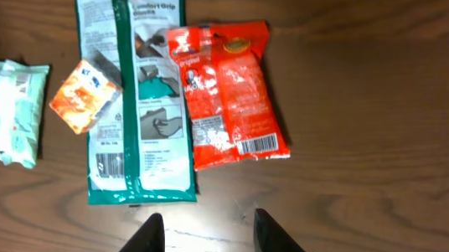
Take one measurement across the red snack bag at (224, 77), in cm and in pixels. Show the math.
Actual span: about 15.6 cm
Endpoints: (215, 24), (240, 160)
Span in pixels = sqrt((240 - 215)^2 + (160 - 24)^2) = 138 px
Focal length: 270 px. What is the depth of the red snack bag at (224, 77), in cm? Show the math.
Depth = focal length * actual span / span in pixels = 270 * 15.6 / 138 = 30.5 cm
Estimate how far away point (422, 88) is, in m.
0.30
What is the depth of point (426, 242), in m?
0.31
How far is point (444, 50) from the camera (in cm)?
29.5
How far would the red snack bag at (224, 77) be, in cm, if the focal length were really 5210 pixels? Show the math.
Depth = focal length * actual span / span in pixels = 5210 * 15.6 / 138 = 589.0 cm
